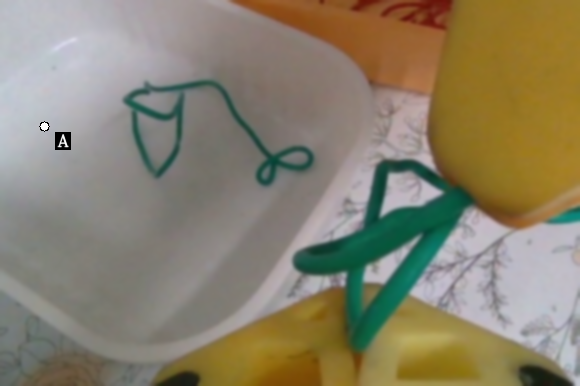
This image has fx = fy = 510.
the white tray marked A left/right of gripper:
left
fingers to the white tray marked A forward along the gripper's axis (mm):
199
